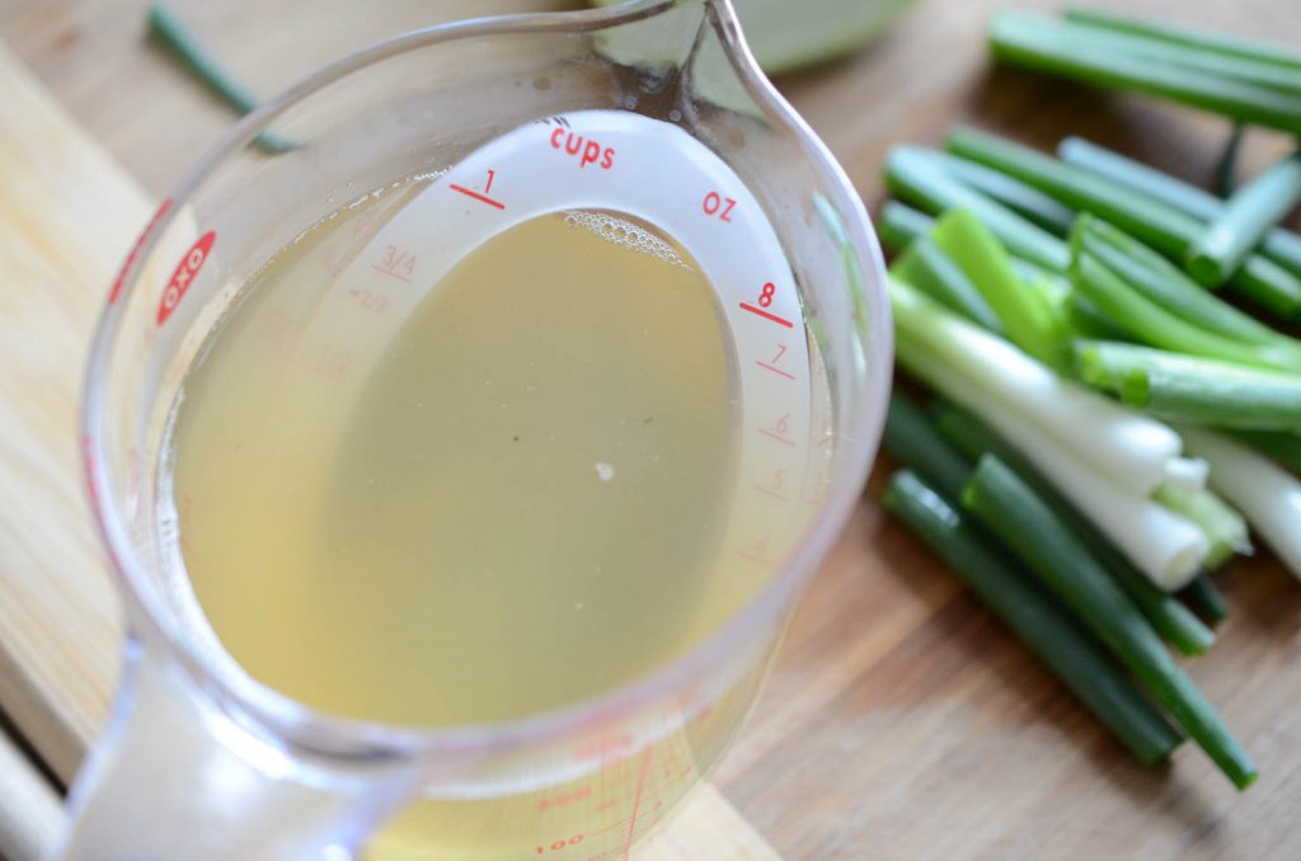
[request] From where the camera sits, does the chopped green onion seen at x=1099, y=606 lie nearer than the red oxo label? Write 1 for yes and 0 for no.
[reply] 0
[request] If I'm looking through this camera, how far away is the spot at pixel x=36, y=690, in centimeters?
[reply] 32.4 cm
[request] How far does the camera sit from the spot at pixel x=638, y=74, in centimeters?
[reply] 29.0 cm
